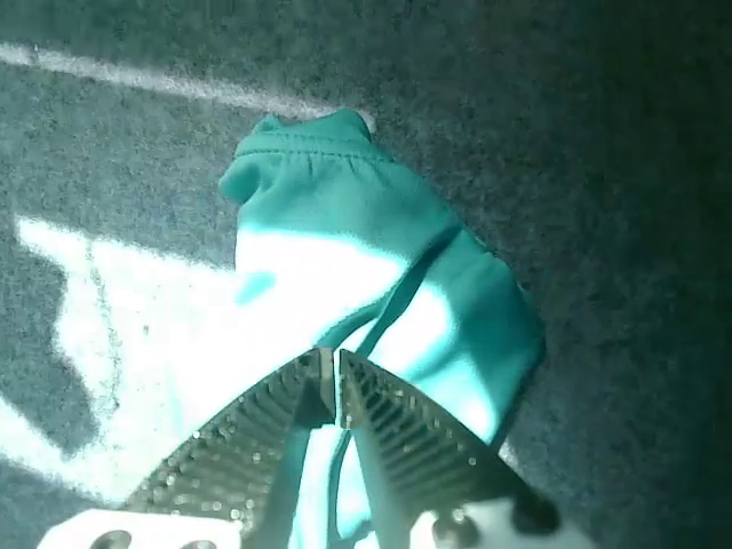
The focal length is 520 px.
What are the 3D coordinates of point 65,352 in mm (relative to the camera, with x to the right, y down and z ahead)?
(-142, 37, 247)

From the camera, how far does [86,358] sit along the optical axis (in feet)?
0.80

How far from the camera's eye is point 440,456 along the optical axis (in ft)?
0.30

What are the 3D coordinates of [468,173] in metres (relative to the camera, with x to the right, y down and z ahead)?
(0.041, -0.040, 0.203)

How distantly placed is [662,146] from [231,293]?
0.584 feet

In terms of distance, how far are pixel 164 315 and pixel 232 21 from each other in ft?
0.43

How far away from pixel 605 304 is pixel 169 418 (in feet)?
0.63

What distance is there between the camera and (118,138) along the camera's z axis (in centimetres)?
23.4

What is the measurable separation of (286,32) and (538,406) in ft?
0.60

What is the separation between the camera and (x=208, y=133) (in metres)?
0.22

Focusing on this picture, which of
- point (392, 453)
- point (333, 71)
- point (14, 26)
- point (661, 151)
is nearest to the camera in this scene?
point (392, 453)

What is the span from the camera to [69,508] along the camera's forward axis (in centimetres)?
25.2

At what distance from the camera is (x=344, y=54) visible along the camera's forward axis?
0.688 feet

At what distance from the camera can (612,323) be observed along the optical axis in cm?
19.5

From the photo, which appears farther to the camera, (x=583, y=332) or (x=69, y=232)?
(x=69, y=232)

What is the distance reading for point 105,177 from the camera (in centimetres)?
23.6

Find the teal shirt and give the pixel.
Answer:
(378, 263)

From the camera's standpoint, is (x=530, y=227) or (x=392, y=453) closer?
(x=392, y=453)
